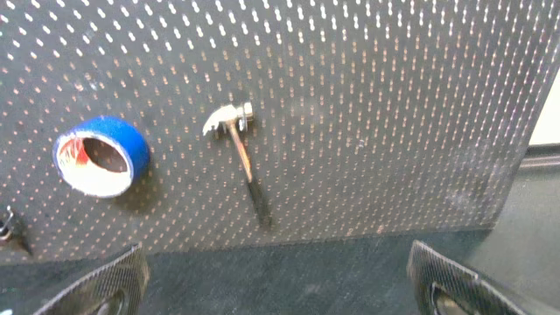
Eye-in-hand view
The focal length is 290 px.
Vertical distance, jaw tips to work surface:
32.2 cm
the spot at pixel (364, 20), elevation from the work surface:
34.0 cm
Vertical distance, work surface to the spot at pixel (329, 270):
0.0 cm
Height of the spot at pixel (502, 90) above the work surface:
25.3 cm
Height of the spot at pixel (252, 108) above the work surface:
24.4 cm
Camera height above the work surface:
40.6 cm
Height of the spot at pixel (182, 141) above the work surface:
20.4 cm
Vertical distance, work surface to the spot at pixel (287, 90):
26.4 cm
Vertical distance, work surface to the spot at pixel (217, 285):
0.0 cm
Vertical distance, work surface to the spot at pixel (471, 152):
16.4 cm
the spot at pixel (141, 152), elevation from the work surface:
20.0 cm
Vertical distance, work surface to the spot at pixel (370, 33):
32.6 cm
